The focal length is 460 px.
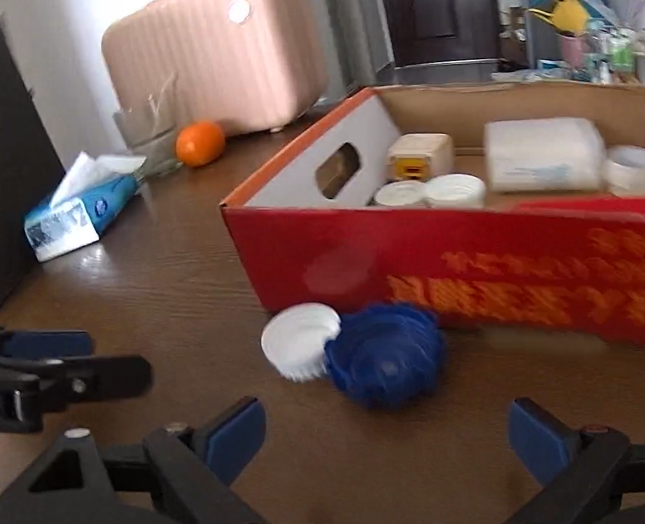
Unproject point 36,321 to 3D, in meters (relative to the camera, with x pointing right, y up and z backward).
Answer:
(-0.269, -0.048, -0.364)

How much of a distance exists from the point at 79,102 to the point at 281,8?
3666mm

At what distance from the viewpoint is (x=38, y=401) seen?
14.6 cm

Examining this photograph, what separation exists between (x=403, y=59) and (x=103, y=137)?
3.079m

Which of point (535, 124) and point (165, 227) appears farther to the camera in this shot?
point (165, 227)

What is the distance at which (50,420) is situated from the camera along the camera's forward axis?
0.803 ft

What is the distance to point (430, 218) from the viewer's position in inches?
7.17

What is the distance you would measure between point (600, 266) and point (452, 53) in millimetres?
4818

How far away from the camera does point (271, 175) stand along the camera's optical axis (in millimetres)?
270

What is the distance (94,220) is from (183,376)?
11.74 inches

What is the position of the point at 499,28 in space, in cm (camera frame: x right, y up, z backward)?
(169.0, 239.9, -394.5)

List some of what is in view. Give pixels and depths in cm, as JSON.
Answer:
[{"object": "blue lid", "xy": [387, 363], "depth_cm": 18.7}, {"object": "white lid", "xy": [301, 338], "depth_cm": 22.0}, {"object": "red box", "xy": [541, 277], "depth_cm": 17.4}]

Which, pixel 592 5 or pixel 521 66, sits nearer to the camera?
pixel 592 5

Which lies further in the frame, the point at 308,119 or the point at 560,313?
the point at 308,119

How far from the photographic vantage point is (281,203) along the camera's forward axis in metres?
0.269

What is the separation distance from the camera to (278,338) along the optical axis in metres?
0.226

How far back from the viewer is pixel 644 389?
0.154 m

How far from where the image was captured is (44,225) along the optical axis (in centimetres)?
45.4
